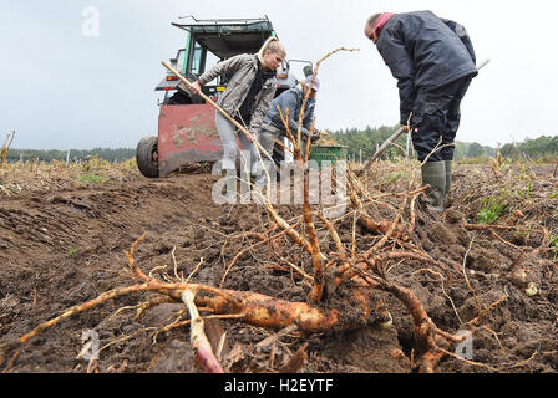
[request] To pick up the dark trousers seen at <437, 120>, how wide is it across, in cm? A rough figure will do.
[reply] About 39 cm
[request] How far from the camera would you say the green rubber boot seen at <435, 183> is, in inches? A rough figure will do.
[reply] About 130 in
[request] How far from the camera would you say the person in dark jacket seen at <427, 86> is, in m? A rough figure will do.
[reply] About 3.16 m
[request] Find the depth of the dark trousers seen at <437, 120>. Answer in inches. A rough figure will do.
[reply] About 125 in
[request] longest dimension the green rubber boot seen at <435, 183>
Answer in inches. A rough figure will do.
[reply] About 16 in
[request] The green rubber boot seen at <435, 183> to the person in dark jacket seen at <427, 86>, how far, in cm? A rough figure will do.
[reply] About 79 cm
